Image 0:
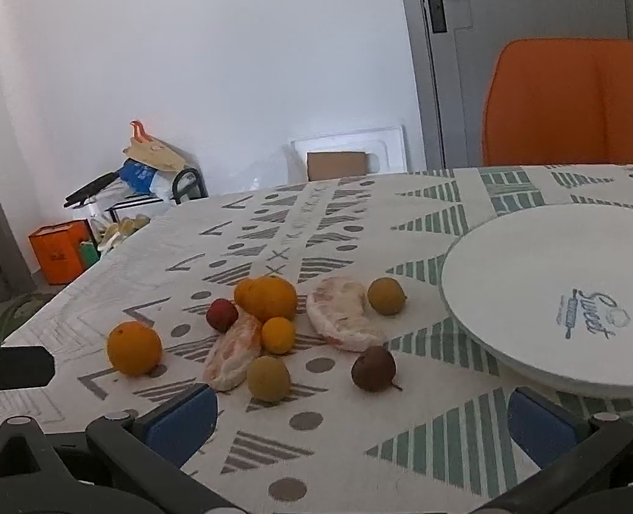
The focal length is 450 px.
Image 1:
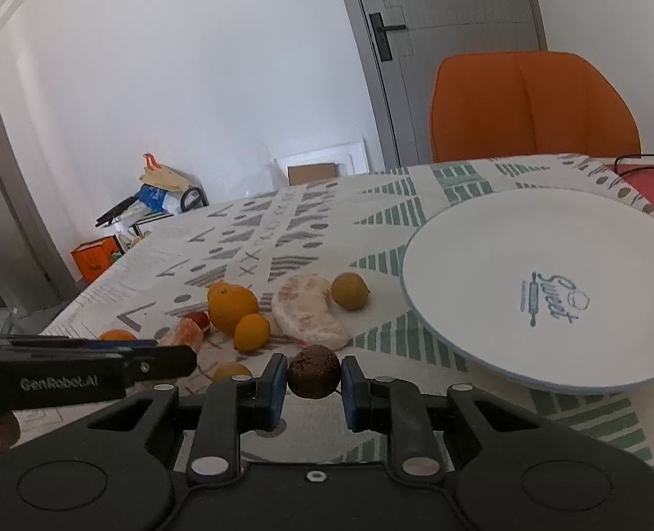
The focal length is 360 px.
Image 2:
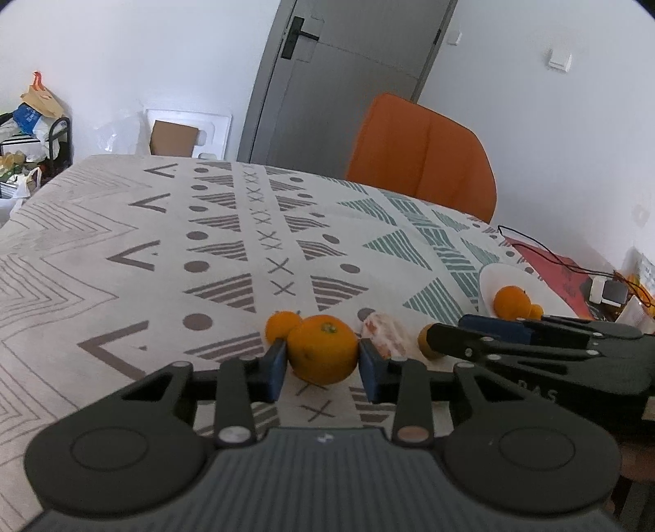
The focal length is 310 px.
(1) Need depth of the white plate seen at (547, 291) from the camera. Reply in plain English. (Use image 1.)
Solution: It's roughly 0.210 meters from the lens.
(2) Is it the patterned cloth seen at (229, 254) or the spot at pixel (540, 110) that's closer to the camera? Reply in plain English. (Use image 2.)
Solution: The patterned cloth seen at (229, 254), I think.
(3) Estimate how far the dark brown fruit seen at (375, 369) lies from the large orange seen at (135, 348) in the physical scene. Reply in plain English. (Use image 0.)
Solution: Close to 0.174 meters.
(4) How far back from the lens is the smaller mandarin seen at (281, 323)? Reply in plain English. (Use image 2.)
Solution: Maybe 0.181 meters.
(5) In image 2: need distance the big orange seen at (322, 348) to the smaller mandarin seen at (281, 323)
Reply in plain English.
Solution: approx 0.051 meters
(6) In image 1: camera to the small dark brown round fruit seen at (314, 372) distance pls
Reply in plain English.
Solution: That's 0.123 meters.
